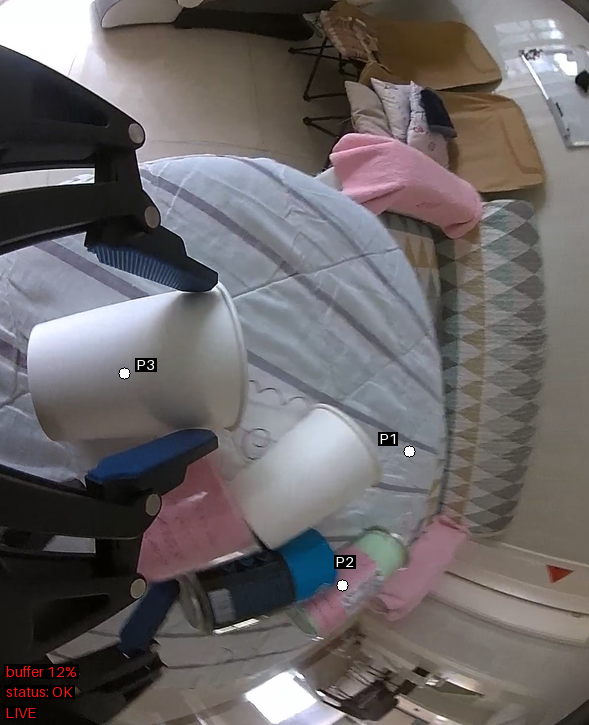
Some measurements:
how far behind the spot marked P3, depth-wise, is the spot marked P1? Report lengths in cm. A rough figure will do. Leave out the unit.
24
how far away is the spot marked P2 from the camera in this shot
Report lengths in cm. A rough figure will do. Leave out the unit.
22
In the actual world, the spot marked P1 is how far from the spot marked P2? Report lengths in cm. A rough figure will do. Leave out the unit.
18
